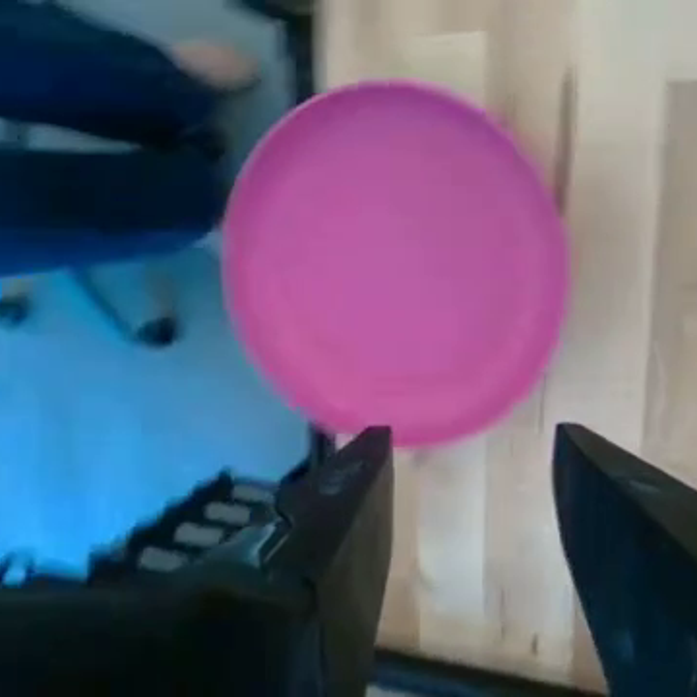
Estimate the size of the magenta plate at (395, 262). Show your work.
True size ≈ 19.1 cm
Opposite edges: (395, 82), (395, 440)
Size in pixels = 440 - 82 = 358 px
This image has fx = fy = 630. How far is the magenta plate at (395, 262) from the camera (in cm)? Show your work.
Distance from the camera = focal length · true size / size in pixels = 630 · 19.1 / 358 = 33.6 cm
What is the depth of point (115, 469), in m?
1.277
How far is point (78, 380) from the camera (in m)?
1.249
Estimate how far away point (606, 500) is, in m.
0.086
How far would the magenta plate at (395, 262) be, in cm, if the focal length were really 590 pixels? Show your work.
Distance from the camera = focal length · true size / size in pixels = 590 · 19.1 / 358 = 31.5 cm
